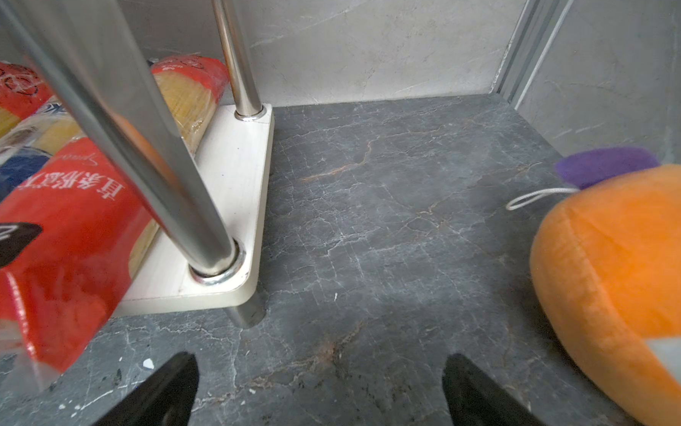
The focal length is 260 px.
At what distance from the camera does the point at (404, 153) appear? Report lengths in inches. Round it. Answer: I'd say 12 in.
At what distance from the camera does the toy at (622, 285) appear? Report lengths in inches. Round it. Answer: I'd say 5 in.
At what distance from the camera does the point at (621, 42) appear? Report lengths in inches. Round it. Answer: I'd say 12 in.
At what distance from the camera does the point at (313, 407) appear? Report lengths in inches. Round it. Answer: I'd say 6 in.
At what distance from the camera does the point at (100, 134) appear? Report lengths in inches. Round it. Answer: I'd say 3 in.
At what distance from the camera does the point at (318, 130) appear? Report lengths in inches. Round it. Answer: I'd say 14 in.
